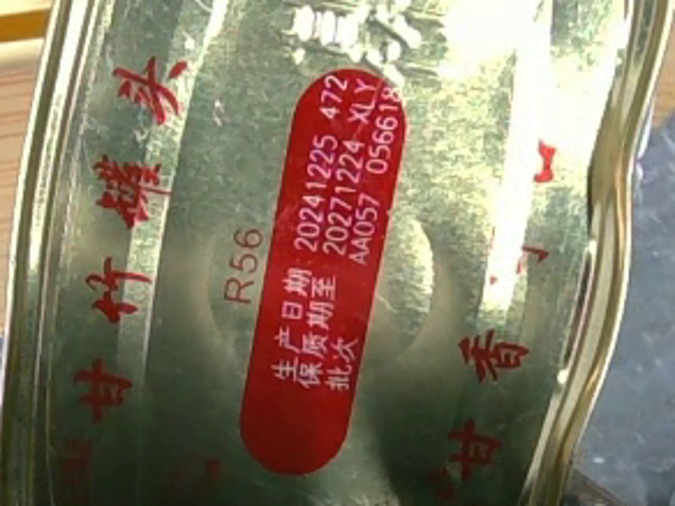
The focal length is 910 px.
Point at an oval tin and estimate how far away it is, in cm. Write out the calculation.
Location: (361, 19)
Endpoints: (14, 239), (611, 341)
Size in pixels = √((611 − 14)² + (341 − 239)²) = 606 px
Actual size ≈ 7.1 cm
Distance from the camera = focal length × actual size / size in pixels = 910 × 7.1 / 606 = 10.7 cm
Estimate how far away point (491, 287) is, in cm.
10.8
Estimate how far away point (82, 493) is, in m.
0.108
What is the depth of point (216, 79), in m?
0.104
